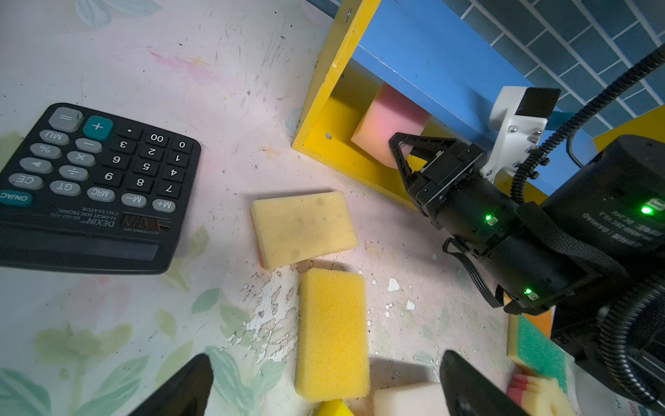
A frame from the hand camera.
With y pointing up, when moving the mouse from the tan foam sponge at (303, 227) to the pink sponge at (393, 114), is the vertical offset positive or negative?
positive
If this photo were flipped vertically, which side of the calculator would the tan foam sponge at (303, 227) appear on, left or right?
right
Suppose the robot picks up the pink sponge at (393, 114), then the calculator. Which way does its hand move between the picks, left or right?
left
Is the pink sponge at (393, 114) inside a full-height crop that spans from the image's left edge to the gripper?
no
